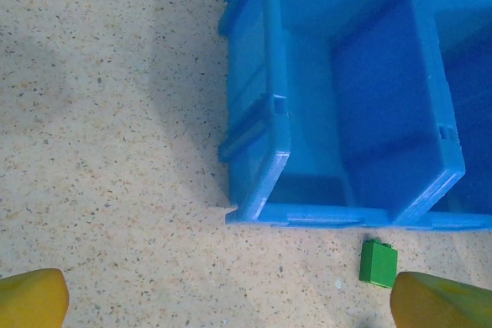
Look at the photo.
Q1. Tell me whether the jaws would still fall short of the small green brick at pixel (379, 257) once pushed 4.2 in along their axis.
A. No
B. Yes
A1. B

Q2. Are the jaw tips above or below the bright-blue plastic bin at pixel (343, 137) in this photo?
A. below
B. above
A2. A

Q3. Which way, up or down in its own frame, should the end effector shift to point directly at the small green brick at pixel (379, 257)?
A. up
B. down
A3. B

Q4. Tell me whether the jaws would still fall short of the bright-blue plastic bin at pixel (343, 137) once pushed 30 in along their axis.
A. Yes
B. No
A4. B

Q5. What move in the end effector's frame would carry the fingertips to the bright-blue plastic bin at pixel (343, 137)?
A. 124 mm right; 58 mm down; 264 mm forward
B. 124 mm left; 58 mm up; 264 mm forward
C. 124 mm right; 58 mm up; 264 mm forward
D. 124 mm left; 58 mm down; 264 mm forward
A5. A

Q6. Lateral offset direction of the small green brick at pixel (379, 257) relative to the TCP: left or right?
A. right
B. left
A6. A

